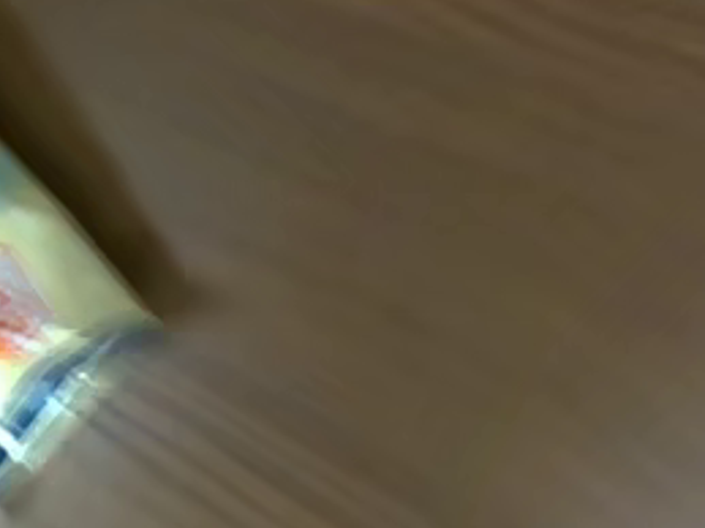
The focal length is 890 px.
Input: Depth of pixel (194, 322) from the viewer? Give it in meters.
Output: about 0.29 m
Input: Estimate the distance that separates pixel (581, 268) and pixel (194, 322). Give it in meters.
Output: about 0.12 m
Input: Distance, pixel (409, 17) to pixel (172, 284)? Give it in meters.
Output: about 0.11 m
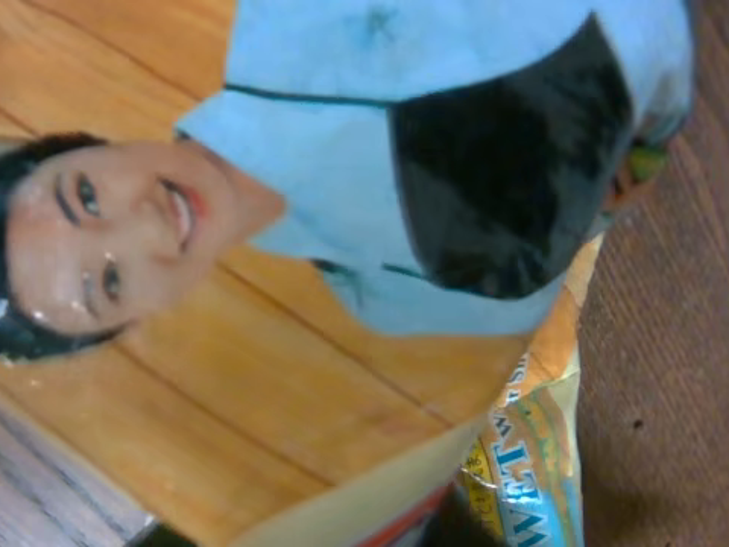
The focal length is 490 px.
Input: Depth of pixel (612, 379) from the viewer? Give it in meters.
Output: about 0.12 m
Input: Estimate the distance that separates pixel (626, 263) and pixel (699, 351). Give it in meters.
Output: about 0.03 m
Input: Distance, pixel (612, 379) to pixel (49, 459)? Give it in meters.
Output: about 0.13 m
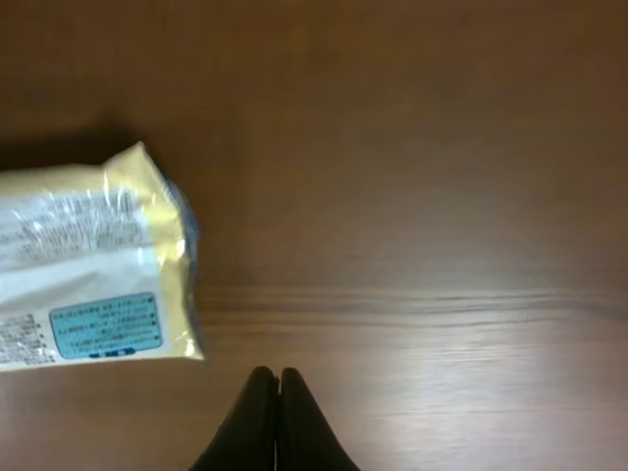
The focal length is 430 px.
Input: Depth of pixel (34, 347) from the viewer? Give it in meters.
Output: about 0.23 m
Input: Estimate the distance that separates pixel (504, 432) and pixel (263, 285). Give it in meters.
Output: about 0.22 m
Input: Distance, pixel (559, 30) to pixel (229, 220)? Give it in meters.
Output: about 0.22 m
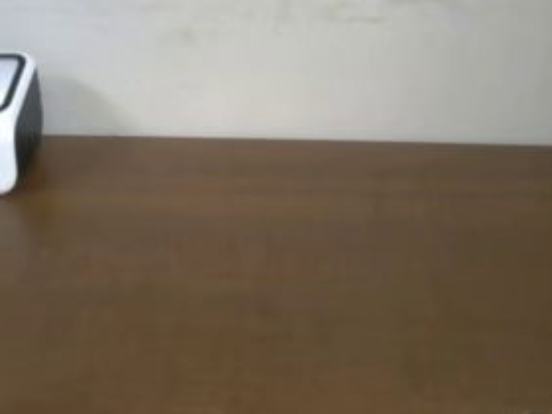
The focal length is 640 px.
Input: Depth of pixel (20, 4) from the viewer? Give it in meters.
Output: about 0.57 m
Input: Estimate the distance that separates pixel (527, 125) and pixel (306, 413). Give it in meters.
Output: about 0.41 m
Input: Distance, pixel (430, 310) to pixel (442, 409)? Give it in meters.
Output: about 0.08 m
